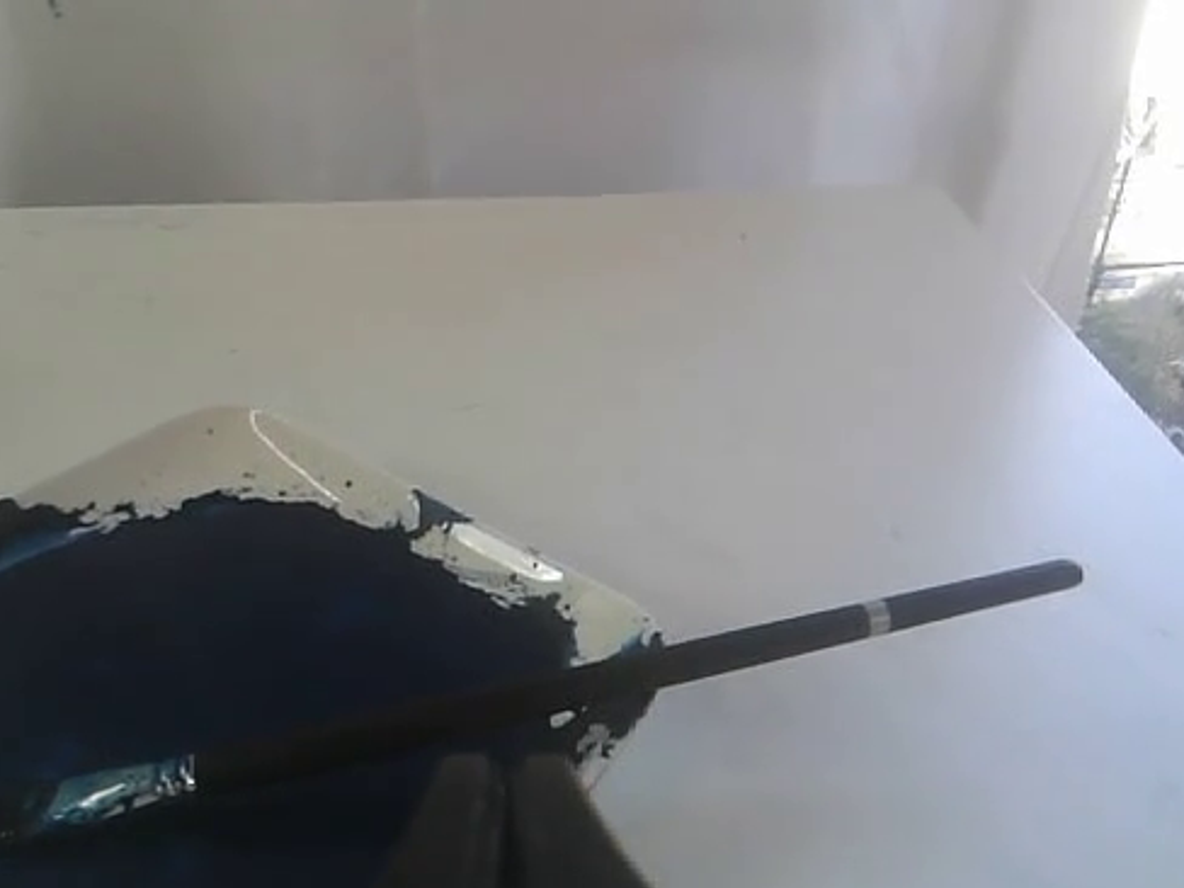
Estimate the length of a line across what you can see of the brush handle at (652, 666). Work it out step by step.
Actual size ~ 23.9 cm
Endpoints: (197, 778), (1076, 563)
Size in the image = sqrt((1076 - 197)**2 + (778 - 563)**2) = 905 px
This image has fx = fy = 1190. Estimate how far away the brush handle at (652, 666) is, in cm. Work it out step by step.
Depth = focal length * actual size / size in the image = 1190 * 23.9 / 905 = 31.4 cm
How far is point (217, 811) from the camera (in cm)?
32.2
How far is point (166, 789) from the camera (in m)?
0.314
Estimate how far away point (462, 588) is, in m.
0.390
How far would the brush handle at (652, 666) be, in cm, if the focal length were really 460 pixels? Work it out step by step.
Depth = focal length * actual size / size in the image = 460 * 23.9 / 905 = 12.1 cm
